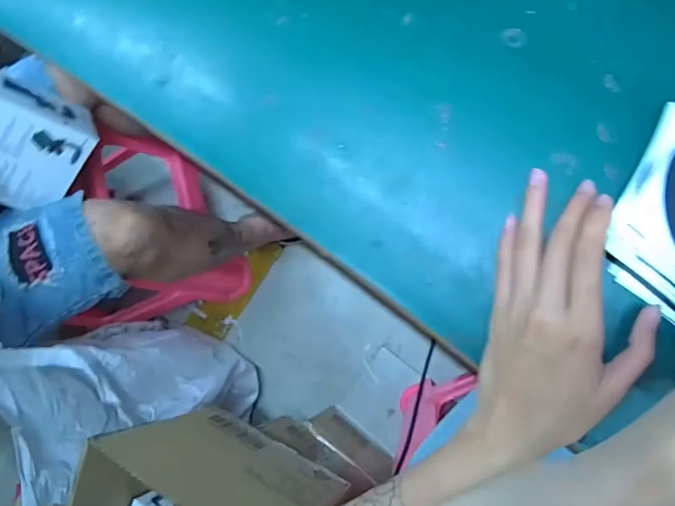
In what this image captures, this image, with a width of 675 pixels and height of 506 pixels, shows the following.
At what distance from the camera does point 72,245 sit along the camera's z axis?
623 mm

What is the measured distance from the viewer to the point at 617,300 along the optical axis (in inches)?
11.08

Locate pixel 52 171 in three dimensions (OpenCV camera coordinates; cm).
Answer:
(-39.9, -12.3, 66.2)

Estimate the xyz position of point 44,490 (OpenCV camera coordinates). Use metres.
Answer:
(-0.430, 0.349, 0.630)

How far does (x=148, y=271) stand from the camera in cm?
72.3

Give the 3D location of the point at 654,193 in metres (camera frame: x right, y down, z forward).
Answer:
(0.180, -0.037, 0.257)

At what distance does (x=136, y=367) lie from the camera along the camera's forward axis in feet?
2.488

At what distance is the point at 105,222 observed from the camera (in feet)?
2.096

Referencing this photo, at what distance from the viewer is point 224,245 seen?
85.4cm

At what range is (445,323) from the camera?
30.8 centimetres

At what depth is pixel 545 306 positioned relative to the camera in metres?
0.254

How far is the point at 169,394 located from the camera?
780mm
